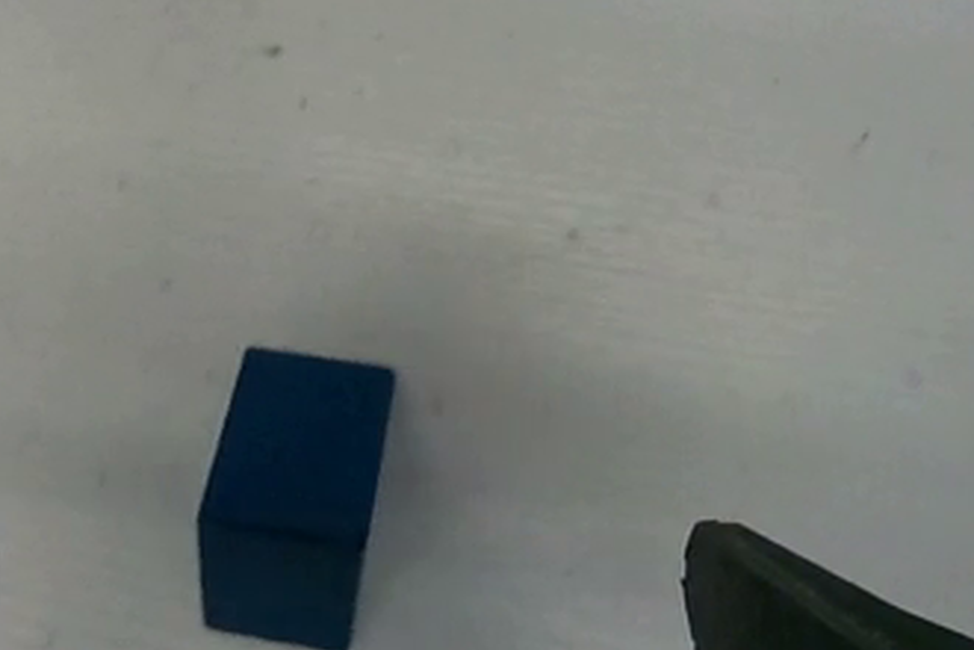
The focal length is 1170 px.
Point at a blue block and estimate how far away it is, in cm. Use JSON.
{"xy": [287, 503], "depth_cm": 20.0}
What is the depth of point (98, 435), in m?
0.226
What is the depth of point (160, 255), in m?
0.222
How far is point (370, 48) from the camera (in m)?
0.216
